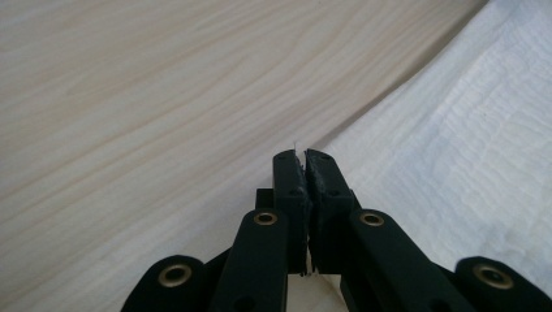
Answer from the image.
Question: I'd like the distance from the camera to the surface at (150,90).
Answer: 18 centimeters

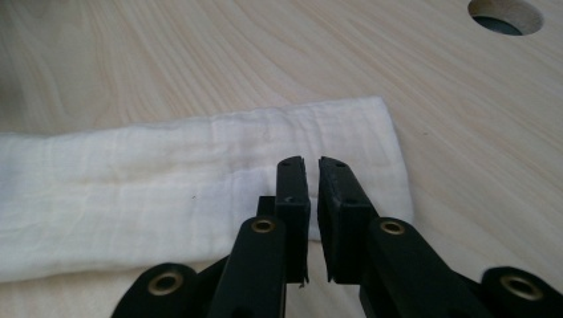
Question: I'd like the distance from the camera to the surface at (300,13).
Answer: 21 centimeters

